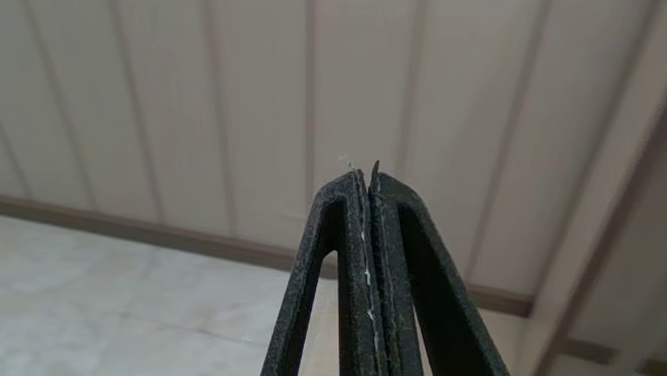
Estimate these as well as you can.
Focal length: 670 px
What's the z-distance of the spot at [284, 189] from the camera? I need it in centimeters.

91.3 centimeters

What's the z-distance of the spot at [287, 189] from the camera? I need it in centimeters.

91.2 centimeters

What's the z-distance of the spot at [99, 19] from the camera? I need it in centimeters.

79.1 centimeters

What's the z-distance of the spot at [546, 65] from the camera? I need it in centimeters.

70.9 centimeters

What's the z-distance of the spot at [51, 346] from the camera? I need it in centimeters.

91.3 centimeters

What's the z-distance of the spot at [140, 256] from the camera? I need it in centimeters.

102.2 centimeters

